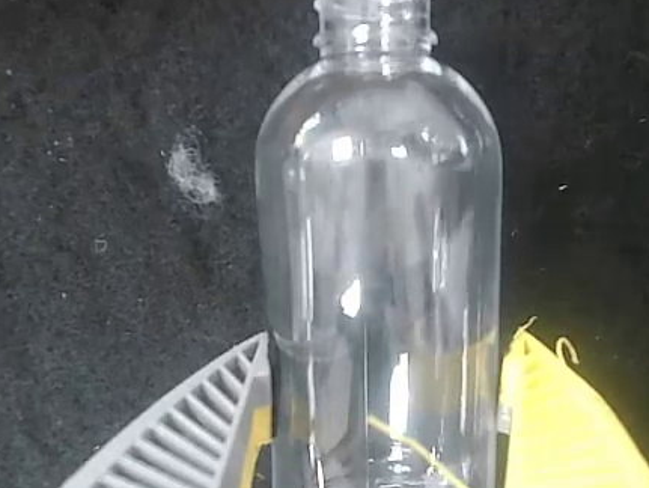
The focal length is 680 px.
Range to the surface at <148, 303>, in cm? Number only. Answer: 15.3
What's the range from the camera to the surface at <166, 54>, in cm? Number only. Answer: 14.9
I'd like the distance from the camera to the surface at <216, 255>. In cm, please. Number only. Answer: 15.0
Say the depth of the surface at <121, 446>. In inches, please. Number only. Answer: 3.9
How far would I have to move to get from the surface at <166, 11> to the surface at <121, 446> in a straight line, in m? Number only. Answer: 0.092
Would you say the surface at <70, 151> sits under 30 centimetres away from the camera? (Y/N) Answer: Y
